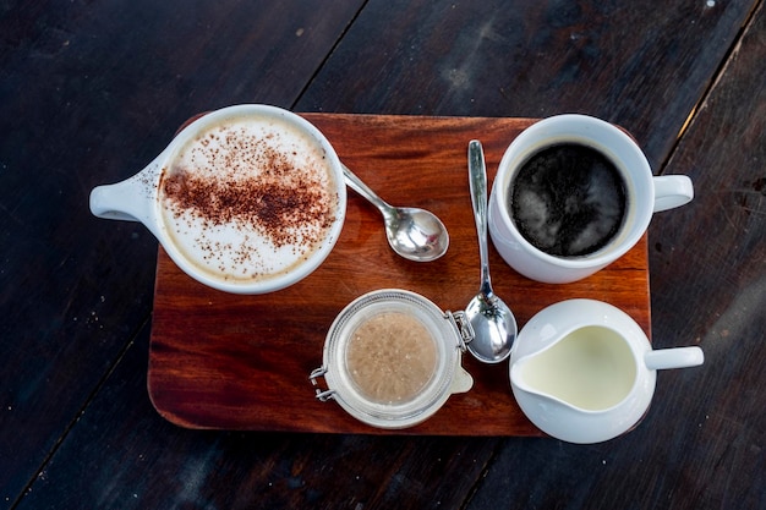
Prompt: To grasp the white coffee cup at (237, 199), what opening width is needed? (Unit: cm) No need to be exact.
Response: Something like 11 cm.

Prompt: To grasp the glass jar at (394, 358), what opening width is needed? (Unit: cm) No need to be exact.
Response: Something like 8 cm.

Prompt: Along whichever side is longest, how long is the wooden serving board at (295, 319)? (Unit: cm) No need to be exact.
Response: That's around 31 cm.

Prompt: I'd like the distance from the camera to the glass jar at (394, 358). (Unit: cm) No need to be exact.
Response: About 63 cm.

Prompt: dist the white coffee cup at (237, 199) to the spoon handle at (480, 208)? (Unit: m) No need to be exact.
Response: Roughly 0.14 m in a straight line.

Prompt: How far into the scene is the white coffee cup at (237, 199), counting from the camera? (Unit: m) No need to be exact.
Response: The camera is 0.60 m from the white coffee cup at (237, 199).

